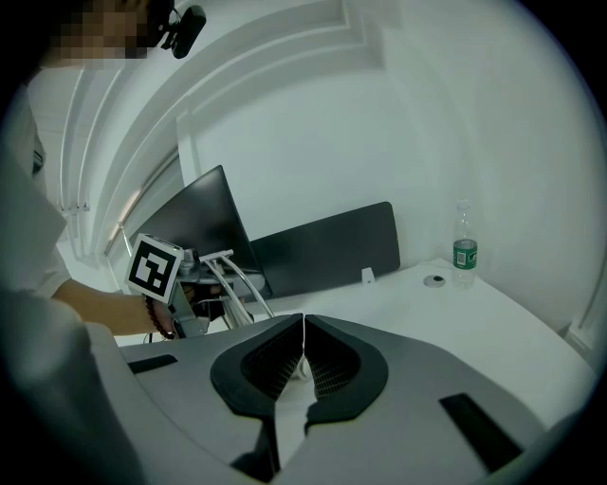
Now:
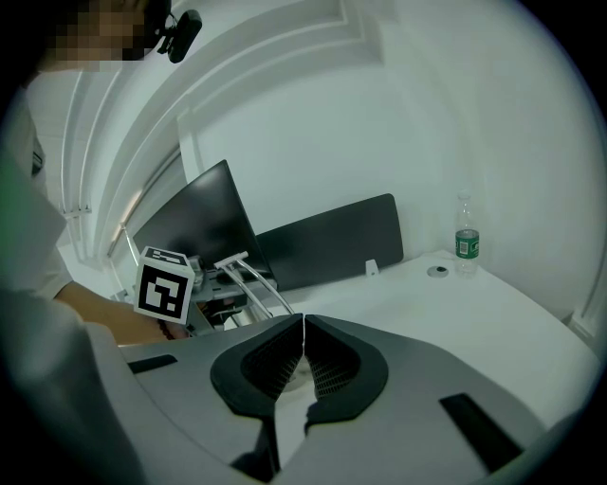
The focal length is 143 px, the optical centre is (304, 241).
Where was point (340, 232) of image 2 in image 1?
[336, 239]
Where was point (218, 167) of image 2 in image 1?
[214, 171]
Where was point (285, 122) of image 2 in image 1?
[285, 127]
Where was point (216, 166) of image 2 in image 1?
[212, 170]
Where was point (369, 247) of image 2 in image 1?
[366, 255]
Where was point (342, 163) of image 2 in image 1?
[341, 169]
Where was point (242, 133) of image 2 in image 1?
[241, 136]
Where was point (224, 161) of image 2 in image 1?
[220, 166]
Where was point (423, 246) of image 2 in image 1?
[420, 255]
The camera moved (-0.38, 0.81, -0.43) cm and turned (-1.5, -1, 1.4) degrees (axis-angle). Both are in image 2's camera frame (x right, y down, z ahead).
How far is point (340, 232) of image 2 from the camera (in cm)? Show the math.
Same point in image 1: (336, 239)
Lens distortion: small
Corrected for the turn = (336, 239) rotated by (1.5, 1, -1.4) degrees = (339, 234)
Parallax in y = 234 - 232 = 2 px, too small to triangulate
Estimated depth ≈ 44.5 cm
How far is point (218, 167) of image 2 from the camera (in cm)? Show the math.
Same point in image 1: (214, 171)
Lens distortion: too large to triangulate
Estimated depth ≈ 29.2 cm
